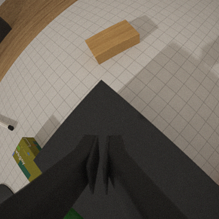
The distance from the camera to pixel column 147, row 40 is 8.3 inches.
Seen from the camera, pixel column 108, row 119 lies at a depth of 5.2 inches.
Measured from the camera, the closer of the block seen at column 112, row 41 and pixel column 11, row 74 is the block seen at column 112, row 41.
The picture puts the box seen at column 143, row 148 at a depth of 4.8 inches.
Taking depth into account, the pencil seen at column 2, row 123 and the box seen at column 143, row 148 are 11.7 inches apart.
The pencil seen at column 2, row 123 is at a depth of 9.5 inches.
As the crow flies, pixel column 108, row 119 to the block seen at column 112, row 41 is 5.2 inches.
